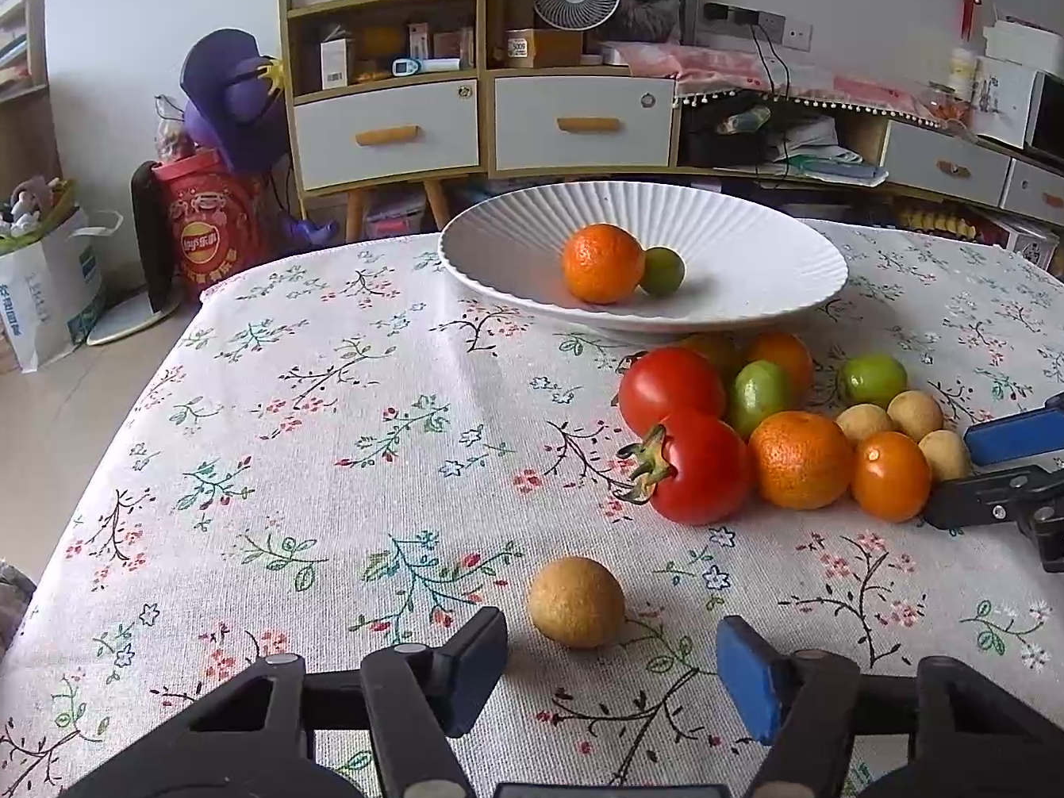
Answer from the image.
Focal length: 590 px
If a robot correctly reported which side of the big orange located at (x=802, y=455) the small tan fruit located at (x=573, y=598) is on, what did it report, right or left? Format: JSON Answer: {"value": "left"}
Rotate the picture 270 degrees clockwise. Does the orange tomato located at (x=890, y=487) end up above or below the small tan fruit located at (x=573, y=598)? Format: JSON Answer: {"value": "above"}
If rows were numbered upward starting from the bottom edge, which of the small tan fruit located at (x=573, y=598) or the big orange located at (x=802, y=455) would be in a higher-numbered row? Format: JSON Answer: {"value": "the big orange"}
